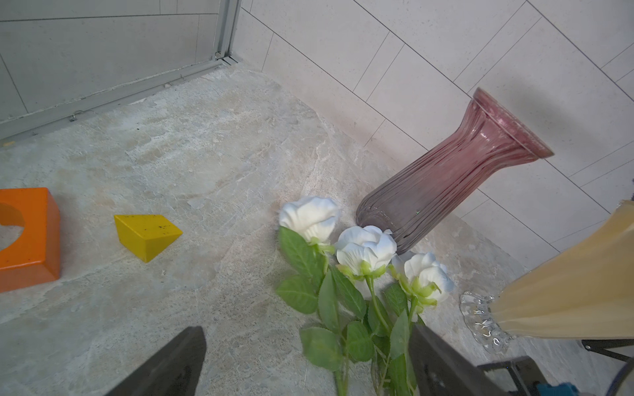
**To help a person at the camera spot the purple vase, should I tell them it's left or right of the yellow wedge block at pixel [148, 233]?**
Right.

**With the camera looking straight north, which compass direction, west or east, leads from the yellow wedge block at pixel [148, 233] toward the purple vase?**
East.

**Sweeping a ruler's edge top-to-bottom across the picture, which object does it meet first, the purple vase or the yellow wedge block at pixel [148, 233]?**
The purple vase.

